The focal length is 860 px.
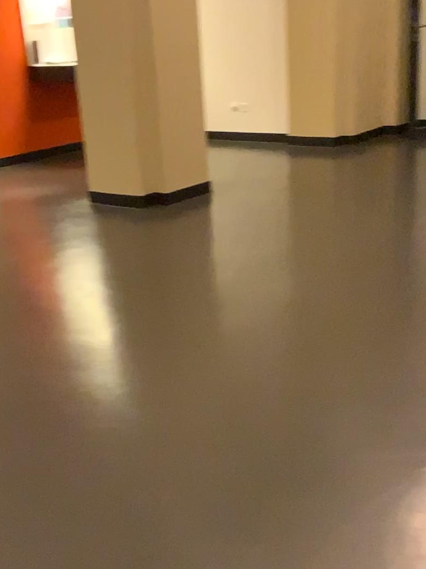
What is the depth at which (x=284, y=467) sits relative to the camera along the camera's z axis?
2702 mm

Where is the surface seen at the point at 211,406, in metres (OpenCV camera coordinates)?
(-0.01, 0.45, 3.16)

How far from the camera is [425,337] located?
3.61 m

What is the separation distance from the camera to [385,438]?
2.82 m

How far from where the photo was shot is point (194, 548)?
2316 millimetres

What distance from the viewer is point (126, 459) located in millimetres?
2817

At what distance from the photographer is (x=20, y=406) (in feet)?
10.7

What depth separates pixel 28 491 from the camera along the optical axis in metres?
2.65

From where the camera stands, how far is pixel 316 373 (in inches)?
133

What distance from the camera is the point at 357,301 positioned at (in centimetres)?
413
